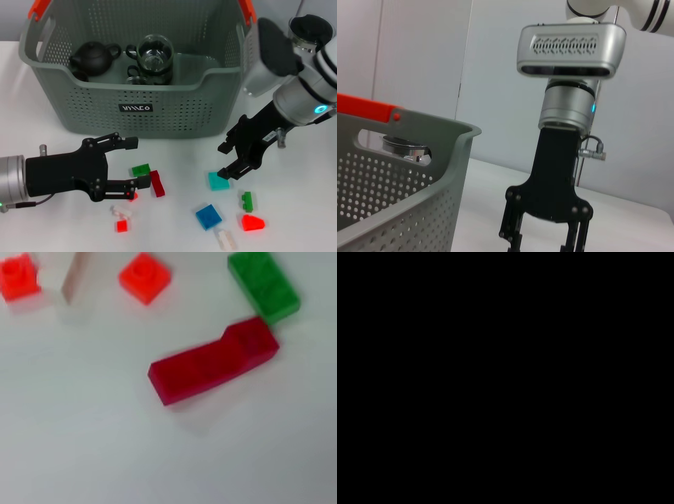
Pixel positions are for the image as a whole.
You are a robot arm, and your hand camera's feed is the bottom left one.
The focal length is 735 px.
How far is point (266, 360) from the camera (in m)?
0.283
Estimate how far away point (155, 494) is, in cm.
26.5
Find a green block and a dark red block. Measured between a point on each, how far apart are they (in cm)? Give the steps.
Green block: pixel (264, 280), depth ~ 28.8 cm
Dark red block: pixel (213, 359), depth ~ 27.6 cm
Gap in the image plane ~ 3.7 cm
Depth gap = 28.8 - 27.6 = 1.2 cm
Total distance = sqrt(gap in the image plane**2 + depth gap**2) = sqrt(3.7**2 + 1.2**2) = 3.9 cm
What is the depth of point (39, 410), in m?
0.285
